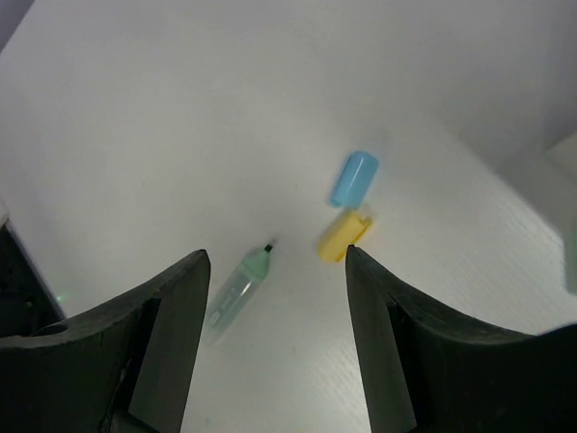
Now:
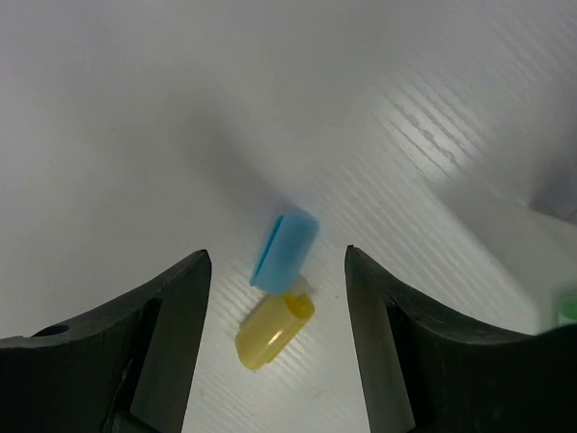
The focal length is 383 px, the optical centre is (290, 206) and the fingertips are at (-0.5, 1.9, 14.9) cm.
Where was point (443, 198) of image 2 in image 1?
[477, 150]
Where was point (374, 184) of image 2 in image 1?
[422, 139]
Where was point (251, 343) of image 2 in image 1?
[328, 244]
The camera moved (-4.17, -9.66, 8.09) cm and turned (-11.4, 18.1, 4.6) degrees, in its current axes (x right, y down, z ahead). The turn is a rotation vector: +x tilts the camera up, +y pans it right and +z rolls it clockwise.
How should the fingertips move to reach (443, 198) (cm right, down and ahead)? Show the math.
Match in image 1: (477, 150)
Lens distortion: small
Without the rotation = (477, 150) rotated by (11.4, -18.1, -4.6) degrees = (341, 68)
Disparity in y = 68 - 198 = -130 px
Pixels from centre = 68 - 206 = -138 px
Depth = (focal length * move down - pixels from centre * move ahead) / disparity = (383 * (-9.66) - (-138) * 8.09) / (-130) = (-3699.78 - (-1116.42)) / (-130) = -2583.36 / (-130) = 19.9 cm
Right of the camera = (x - centre x) * depth / focal length = (443 - 290) * 19.9 / 383 = 7.9 cm
Down from the camera = (y - centre y) * depth / focal length = (198 - 206) * 19.9 / 383 = -0.4 cm
Offset = (right, down, depth) - fingertips = (7.9, -0.4, 19.9) - (-0.5, 1.9, 14.9) = (8.4, -2.3, 5.0) cm
Is that point where the fingertips would close? no
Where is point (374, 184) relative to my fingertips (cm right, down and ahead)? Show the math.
Match in image 1: (422, 139)
Lens distortion: small
Without the rotation = (422, 139) rotated by (11.4, -18.1, -4.6) degrees = (291, 56)
Disparity in y = 56 - 184 = -128 px
Pixels from centre = 56 - 206 = -150 px
Depth = (focal length * move down - pixels from centre * move ahead) / disparity = (383 * (-9.66) - (-150) * 8.09) / (-128) = (-3699.78 - (-1213.5)) / (-128) = -2486.28 / (-128) = 19.4 cm
Right of the camera = (x - centre x) * depth / focal length = (374 - 290) * 19.4 / 383 = 4.3 cm
Down from the camera = (y - centre y) * depth / focal length = (184 - 206) * 19.4 / 383 = -1.1 cm
Offset = (right, down, depth) - fingertips = (4.3, -1.1, 19.4) - (-0.5, 1.9, 14.9) = (4.8, -3.0, 4.5) cm
Is that point where the fingertips would close? no
